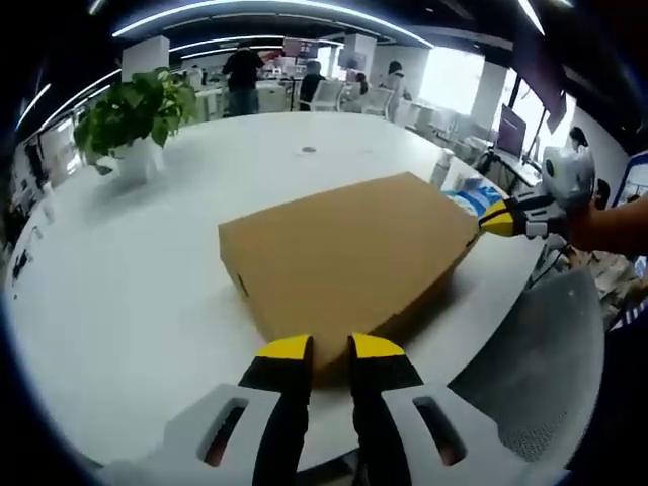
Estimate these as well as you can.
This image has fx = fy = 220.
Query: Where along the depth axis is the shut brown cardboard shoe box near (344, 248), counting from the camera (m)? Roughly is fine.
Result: 0.17
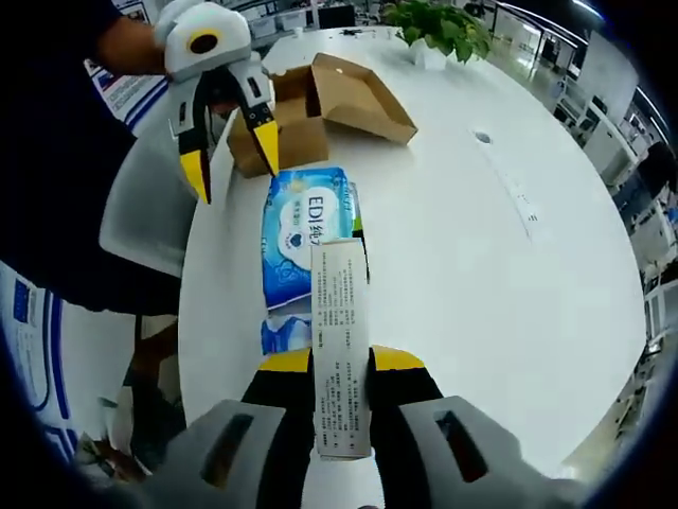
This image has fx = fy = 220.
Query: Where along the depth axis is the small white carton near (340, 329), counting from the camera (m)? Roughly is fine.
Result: 0.10
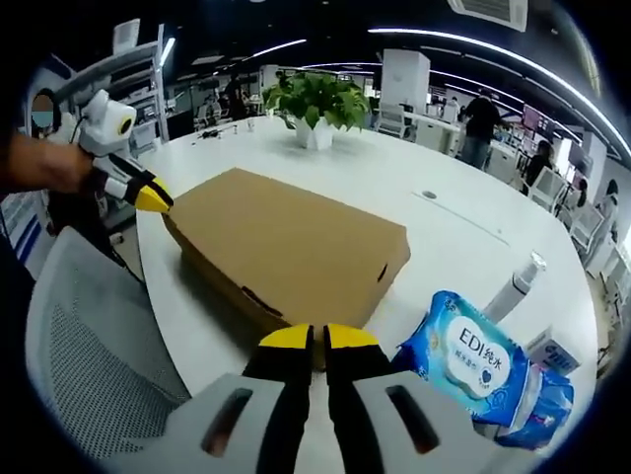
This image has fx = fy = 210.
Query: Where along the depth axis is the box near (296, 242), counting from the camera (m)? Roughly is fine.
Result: 0.19
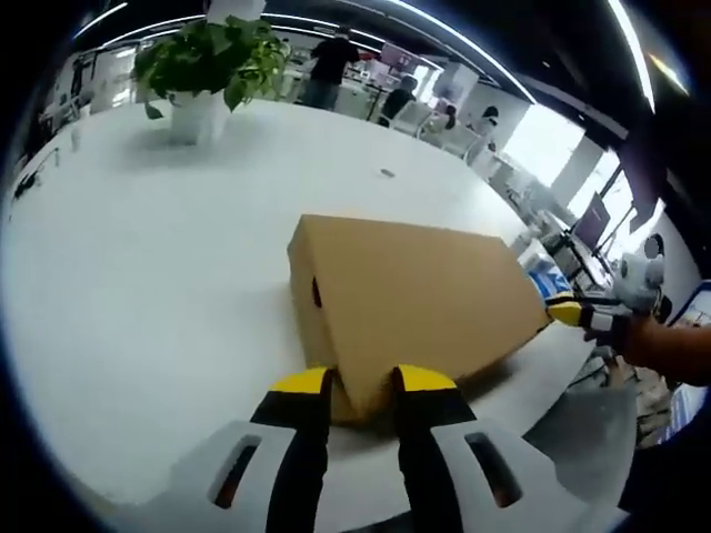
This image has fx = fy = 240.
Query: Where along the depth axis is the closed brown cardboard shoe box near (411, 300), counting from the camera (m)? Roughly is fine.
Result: 0.15
